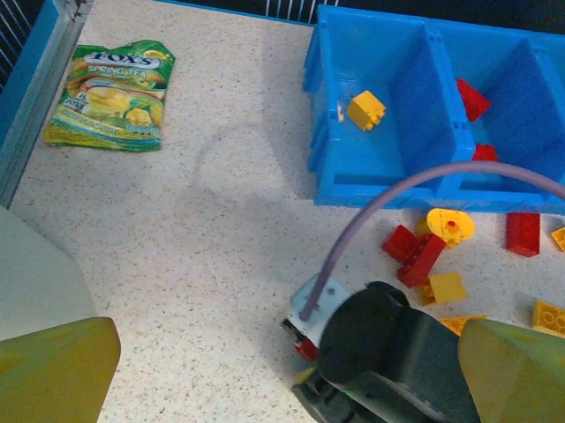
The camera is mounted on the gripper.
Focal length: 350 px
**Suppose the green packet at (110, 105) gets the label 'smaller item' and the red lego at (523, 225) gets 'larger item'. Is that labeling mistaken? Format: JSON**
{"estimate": "yes"}

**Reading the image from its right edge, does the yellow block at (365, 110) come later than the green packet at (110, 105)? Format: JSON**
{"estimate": "no"}

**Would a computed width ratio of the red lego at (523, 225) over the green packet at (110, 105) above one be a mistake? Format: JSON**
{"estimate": "yes"}

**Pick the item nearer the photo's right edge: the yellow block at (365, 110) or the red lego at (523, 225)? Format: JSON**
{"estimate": "the red lego"}

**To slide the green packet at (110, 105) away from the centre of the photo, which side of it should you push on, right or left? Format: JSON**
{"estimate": "right"}

